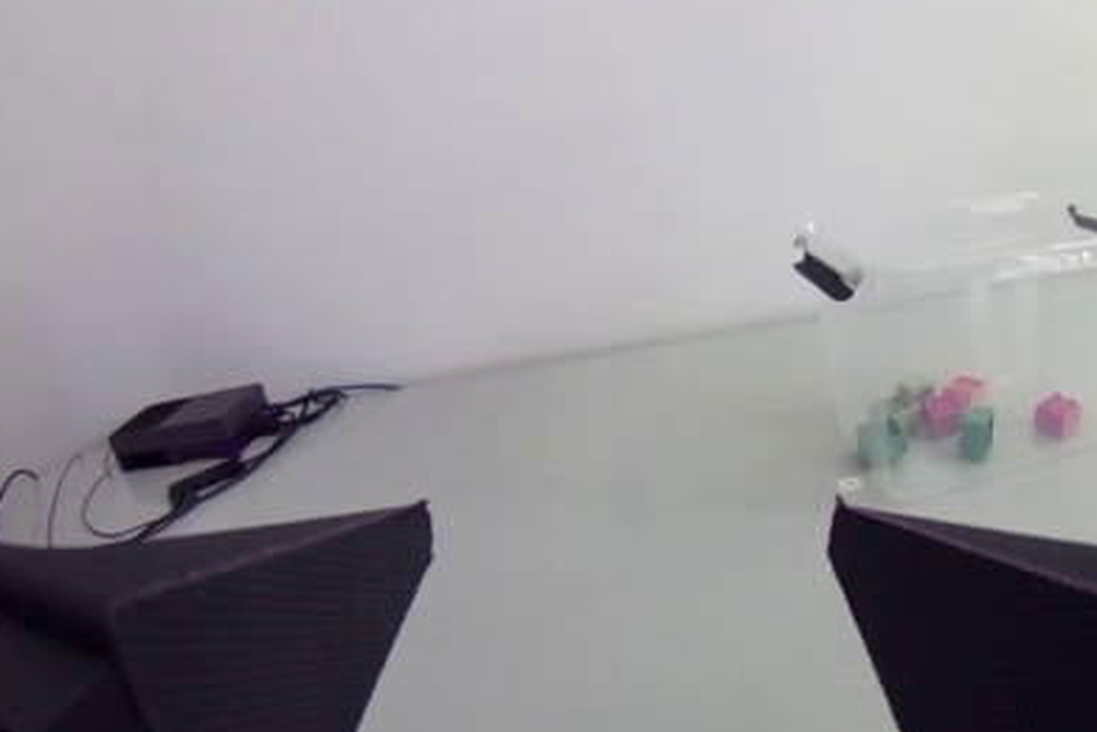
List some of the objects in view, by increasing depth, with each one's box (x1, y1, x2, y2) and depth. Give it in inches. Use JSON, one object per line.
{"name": "pink cube", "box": [920, 391, 968, 439], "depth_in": 15.3}
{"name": "pink cube", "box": [1035, 391, 1080, 439], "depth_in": 15.7}
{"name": "green cube", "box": [956, 405, 996, 462], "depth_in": 15.8}
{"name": "green cube", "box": [858, 417, 909, 467], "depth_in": 16.1}

